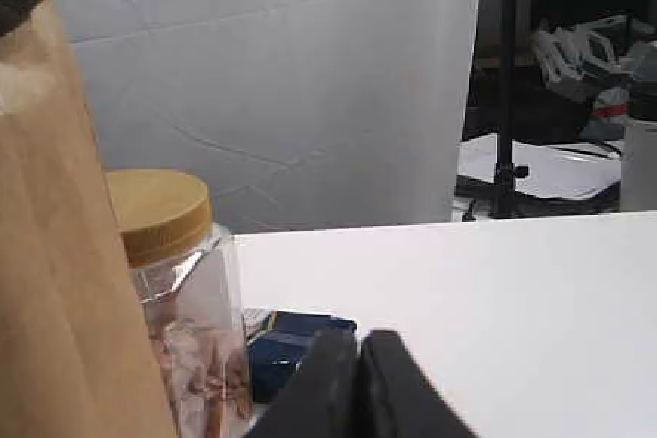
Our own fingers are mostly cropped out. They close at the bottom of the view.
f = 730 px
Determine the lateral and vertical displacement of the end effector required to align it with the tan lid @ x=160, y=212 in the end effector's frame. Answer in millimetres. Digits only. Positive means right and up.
(-88, -46)
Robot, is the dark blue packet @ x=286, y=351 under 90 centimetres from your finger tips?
yes
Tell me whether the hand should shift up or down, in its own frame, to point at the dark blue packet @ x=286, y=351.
down
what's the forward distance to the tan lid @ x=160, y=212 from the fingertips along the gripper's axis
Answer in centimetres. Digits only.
22.8
